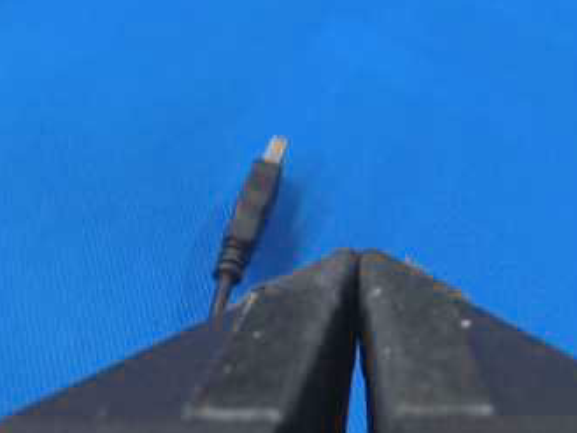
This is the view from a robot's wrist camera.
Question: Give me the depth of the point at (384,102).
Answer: I'd estimate 32.6 cm.

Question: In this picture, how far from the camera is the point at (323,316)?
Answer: 11.4 cm, roughly.

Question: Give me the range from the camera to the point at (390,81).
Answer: The camera is 33.1 cm from the point at (390,81).

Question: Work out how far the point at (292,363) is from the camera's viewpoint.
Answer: Its depth is about 9.5 cm.

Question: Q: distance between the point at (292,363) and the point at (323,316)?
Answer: Close to 1.9 cm.

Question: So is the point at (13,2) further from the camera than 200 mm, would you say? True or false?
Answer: True

